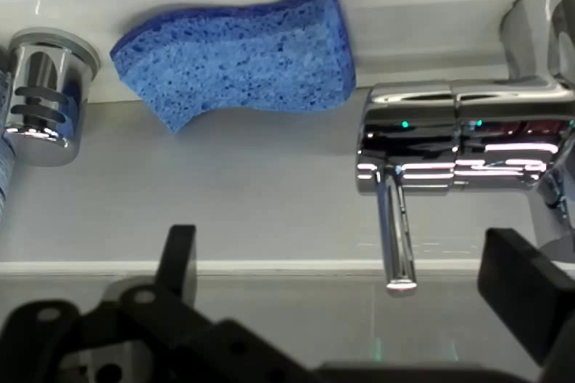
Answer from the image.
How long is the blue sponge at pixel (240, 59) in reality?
0.109 m

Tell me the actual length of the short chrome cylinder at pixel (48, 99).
0.069 m

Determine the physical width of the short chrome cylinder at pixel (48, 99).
0.035 m

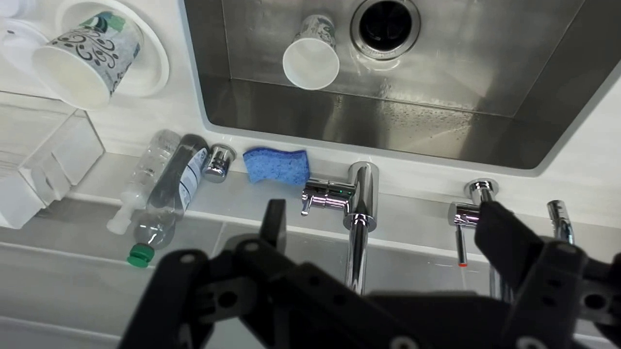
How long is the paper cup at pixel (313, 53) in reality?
0.124 m

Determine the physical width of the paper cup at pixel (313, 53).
0.081 m

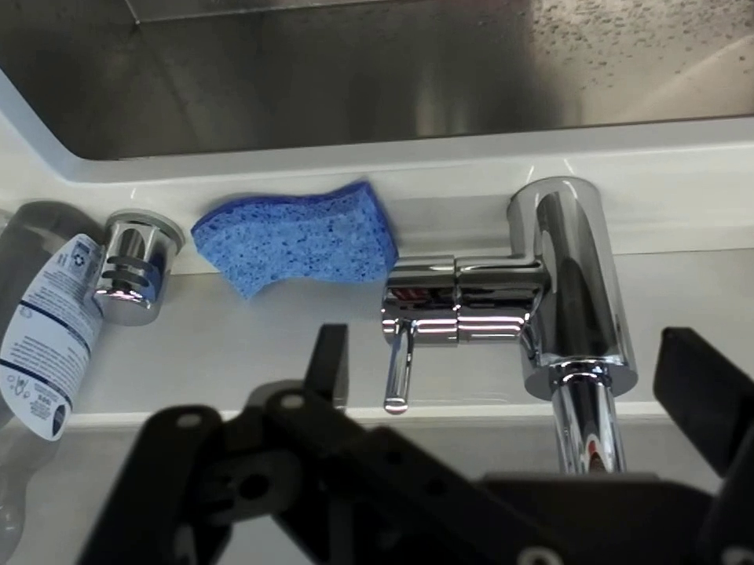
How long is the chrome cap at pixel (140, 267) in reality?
0.069 m

